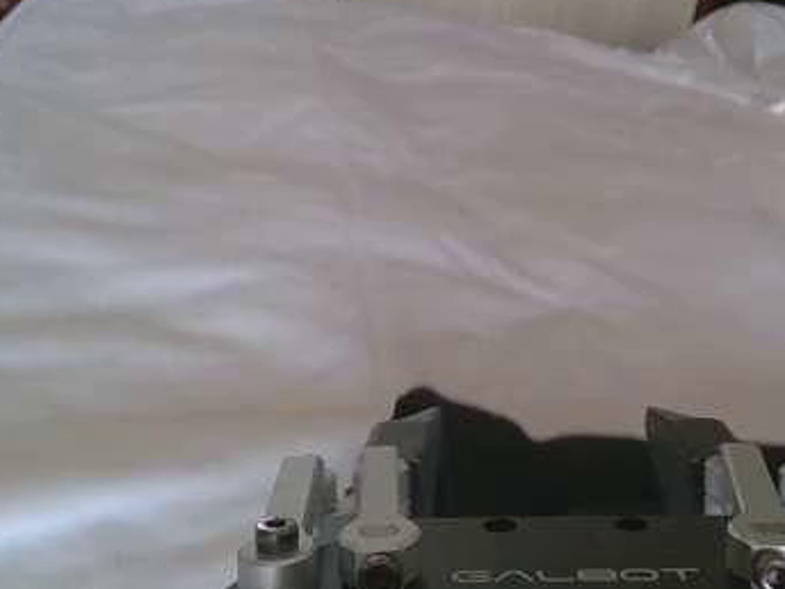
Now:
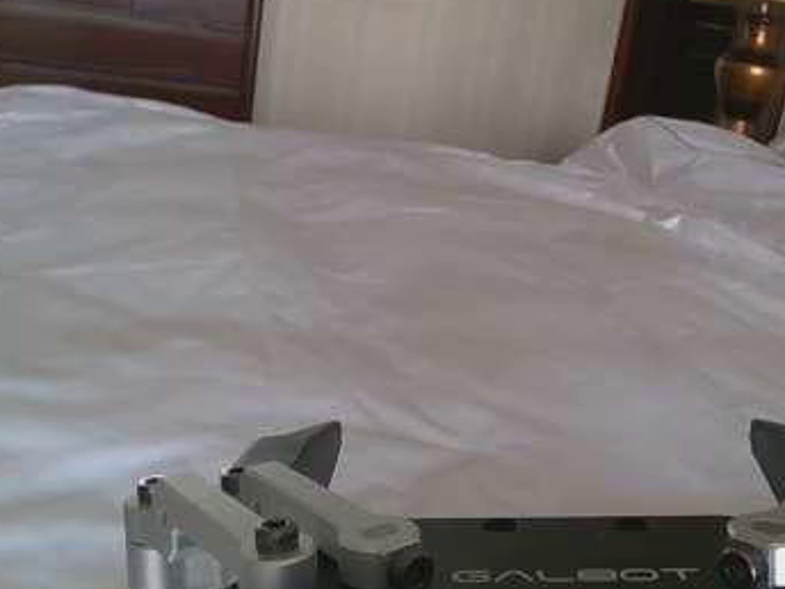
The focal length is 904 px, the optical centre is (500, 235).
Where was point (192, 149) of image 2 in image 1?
[269, 10]
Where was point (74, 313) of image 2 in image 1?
[137, 145]
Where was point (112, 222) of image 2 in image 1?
[183, 68]
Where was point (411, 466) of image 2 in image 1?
[503, 314]
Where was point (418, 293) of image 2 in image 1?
[508, 151]
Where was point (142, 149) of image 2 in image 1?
[217, 7]
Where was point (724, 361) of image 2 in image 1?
out of view
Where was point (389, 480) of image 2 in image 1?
[477, 325]
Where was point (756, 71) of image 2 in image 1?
out of view
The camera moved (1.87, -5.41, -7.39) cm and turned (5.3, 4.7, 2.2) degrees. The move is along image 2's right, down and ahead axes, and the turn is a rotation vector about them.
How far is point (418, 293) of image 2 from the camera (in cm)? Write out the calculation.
Same point in image 1: (508, 151)
Lens distortion: small
Corrected for the turn = (508, 151) rotated by (-5.3, -4.7, -2.2) degrees = (432, 236)
Parallax in y = 236 - 293 = -57 px
Pixels from centre = 236 - 235 = 1 px
Depth = (focal length * move down - pixels from centre * move ahead) / parallax = (904 * (-5.41) - 1 * (-7.39)) / (-57) = (-4890.64 - (-7.39)) / (-57) = -4883.25 / (-57) = 85.7 cm
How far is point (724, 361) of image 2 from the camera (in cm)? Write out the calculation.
Same point in image 1: out of view, so can't triangulate
Estimated depth: about 82.5 cm
